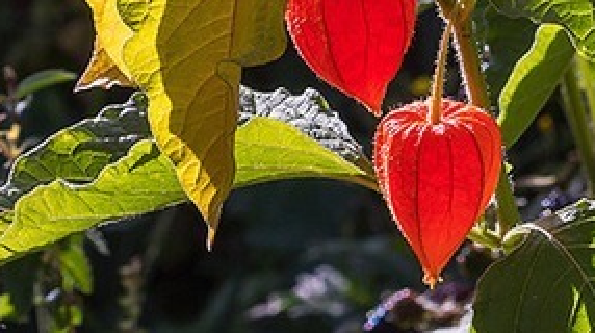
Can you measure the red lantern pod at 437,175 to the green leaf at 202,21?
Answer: 0.080 metres.
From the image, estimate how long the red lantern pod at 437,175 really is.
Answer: 0.053 metres.
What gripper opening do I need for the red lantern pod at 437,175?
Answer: 0.035 metres.
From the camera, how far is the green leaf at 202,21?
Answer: 0.838 metres.
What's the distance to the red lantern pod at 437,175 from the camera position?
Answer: 0.839 metres.
